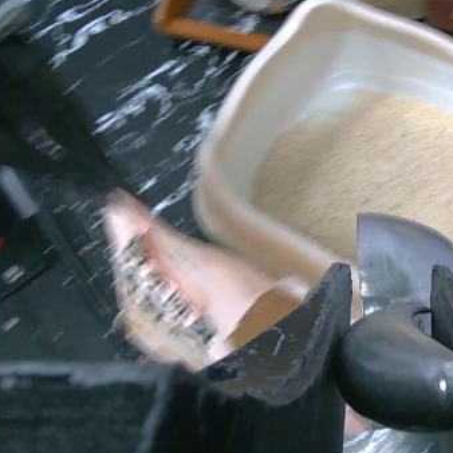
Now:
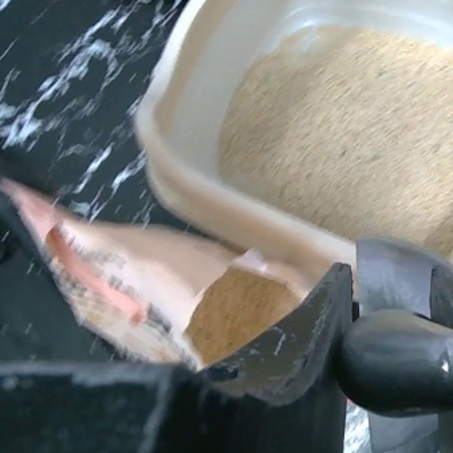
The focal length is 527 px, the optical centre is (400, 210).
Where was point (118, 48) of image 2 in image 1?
[173, 93]
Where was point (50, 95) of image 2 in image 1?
[105, 128]
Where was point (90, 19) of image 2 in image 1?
[151, 65]
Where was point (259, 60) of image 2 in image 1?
[297, 114]
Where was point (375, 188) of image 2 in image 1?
hidden
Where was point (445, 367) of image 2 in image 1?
moved
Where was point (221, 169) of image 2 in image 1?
[254, 206]
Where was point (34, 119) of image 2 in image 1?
hidden
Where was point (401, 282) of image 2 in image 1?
moved
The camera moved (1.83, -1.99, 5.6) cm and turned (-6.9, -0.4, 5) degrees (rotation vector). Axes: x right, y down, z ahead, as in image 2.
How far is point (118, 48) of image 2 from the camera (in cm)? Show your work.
In image 1: (173, 93)
Lens distortion: small
Without the rotation = (173, 93) rotated by (6.9, 0.4, -5) degrees = (158, 46)
Shift in x = 158 - 118 = 40 px
Pixels from centre = 158 - 400 = -242 px
Depth = (focal length · move right - pixels from centre · move ahead) / shift = (527 · 1.83 - (-242) · 5.6) / 40 = (964.41 - (-1355.2)) / 40 = 2319.61 / 40 = 58.0 cm
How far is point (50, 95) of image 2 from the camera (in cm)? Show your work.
In image 1: (105, 128)
Lens distortion: too large to triangulate
Depth ≈ 56.9 cm
